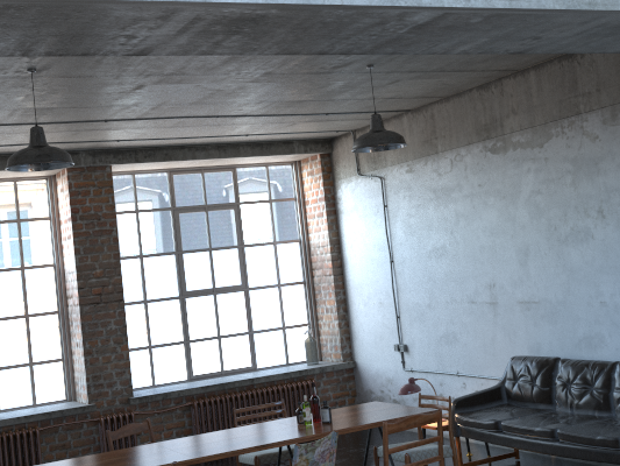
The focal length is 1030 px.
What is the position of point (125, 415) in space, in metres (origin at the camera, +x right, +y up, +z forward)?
(-2.22, -2.18, 12.68)

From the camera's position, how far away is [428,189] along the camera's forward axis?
474 inches

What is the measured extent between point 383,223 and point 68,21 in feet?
28.1

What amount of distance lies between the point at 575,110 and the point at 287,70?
9.04ft

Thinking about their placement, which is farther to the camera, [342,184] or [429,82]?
[342,184]

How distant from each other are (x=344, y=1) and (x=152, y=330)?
9.44 meters

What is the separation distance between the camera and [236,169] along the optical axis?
14.5 meters

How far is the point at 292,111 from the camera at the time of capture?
37.4 ft

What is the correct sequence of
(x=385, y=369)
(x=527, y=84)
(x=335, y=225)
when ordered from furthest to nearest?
1. (x=335, y=225)
2. (x=385, y=369)
3. (x=527, y=84)

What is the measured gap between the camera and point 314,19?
5270mm

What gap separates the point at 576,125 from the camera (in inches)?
376

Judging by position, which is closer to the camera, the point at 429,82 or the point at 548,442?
the point at 548,442

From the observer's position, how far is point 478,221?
11.2m

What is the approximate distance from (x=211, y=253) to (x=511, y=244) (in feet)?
16.4

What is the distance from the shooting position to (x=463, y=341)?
11.7 m

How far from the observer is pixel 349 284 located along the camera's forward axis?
1411 centimetres

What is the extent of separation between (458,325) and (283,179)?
4163mm

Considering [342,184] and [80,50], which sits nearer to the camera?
[80,50]

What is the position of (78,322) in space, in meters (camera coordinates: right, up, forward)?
(-2.81, -1.08, 12.83)

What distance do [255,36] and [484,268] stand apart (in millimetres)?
6204

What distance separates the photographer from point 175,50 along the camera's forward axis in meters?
5.67

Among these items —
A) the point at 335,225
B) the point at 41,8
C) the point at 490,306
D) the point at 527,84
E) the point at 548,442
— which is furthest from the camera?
the point at 335,225

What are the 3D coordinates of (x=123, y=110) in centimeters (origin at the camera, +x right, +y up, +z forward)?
(-182, 121, 1019)
